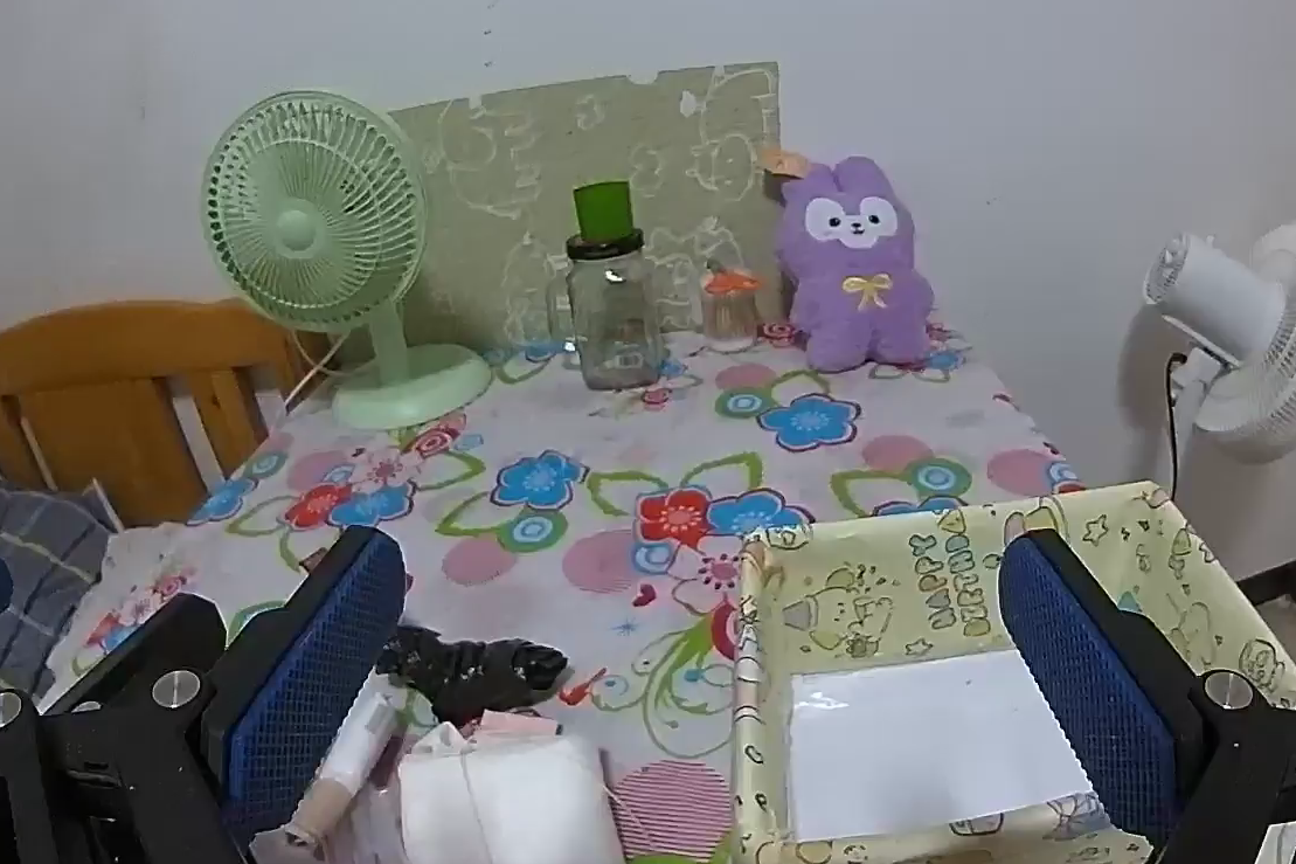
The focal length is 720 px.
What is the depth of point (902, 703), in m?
0.290
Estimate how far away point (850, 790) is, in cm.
25.2
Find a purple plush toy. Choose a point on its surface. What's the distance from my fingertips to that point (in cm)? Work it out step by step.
Where the fingertips would meet: at (706, 527), depth ~ 12.9 cm
Purple plush toy: at (845, 237), depth ~ 66.5 cm
Forward = object depth - fingertip depth = 66.5 - 12.9 = 53.6 cm
Right of the fingertips ~ 13.5 cm
Down from the fingertips ~ -12.2 cm
Distance = sqrt(forward**2 + right**2 + down**2) = sqrt(53.6**2 + 13.5**2 + (-12.2)**2) = 56.6 cm
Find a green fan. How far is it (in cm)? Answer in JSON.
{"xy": [312, 195], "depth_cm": 51.4}
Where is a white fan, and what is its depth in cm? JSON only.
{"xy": [1274, 326], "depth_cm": 59.5}
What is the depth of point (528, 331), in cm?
80.5
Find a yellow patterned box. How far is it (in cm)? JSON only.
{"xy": [884, 591], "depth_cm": 29.4}
